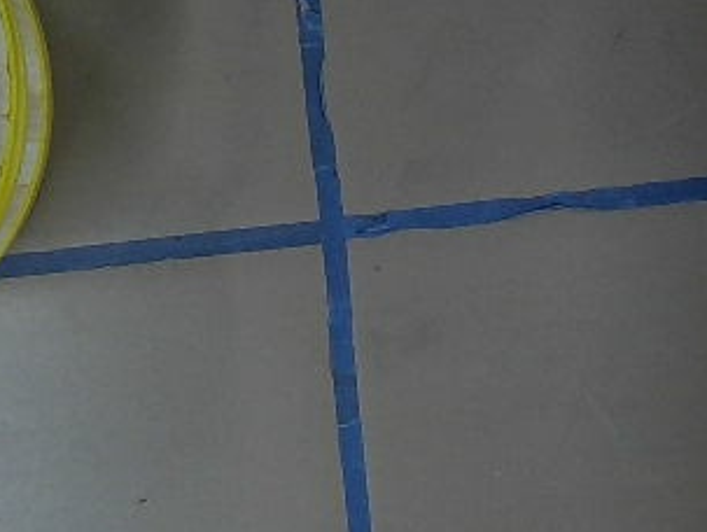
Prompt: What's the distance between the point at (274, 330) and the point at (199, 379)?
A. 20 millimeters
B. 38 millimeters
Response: B. 38 millimeters

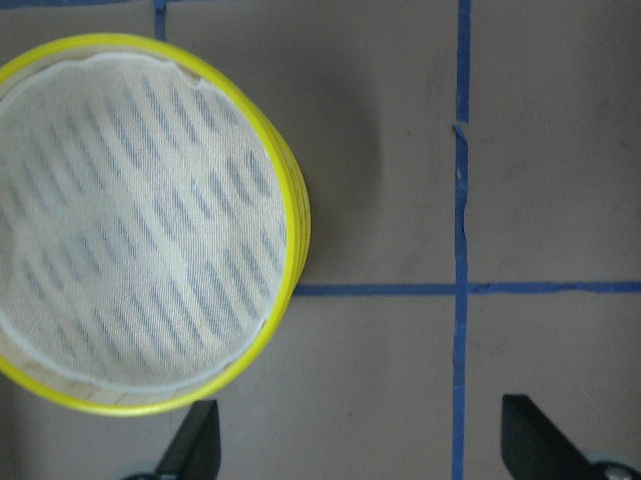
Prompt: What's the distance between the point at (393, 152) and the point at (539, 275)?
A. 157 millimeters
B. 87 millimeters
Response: A. 157 millimeters

